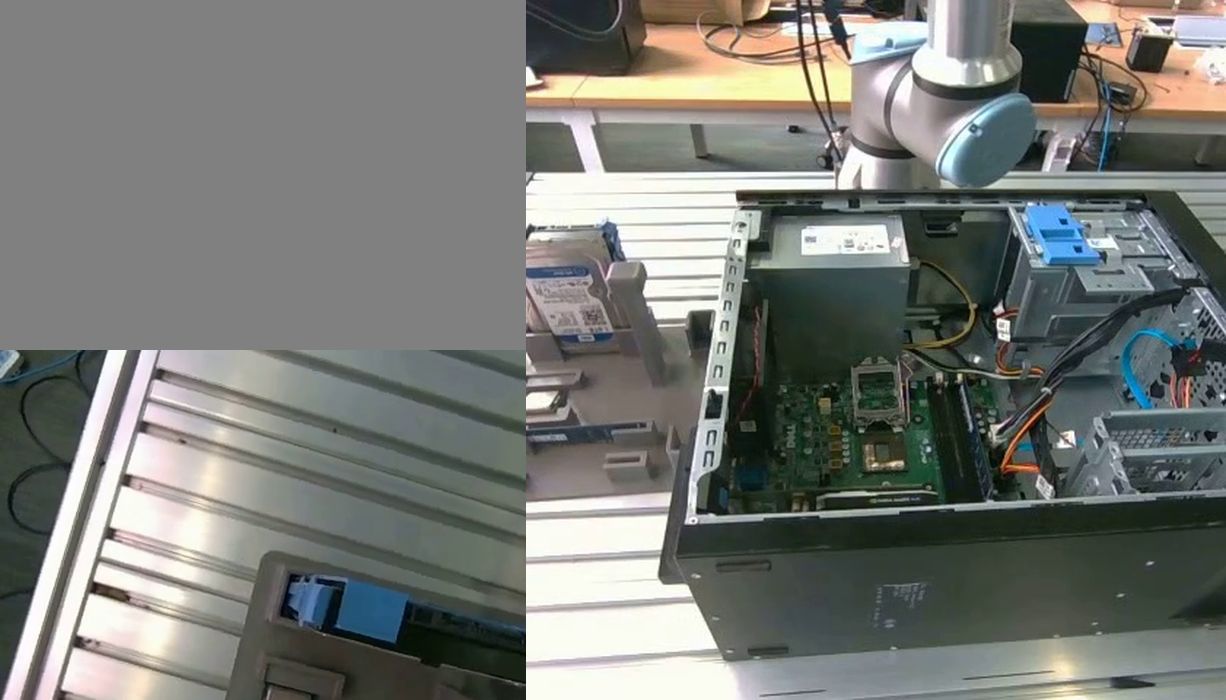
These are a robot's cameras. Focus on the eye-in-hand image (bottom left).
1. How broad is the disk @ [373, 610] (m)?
0.026 meters.
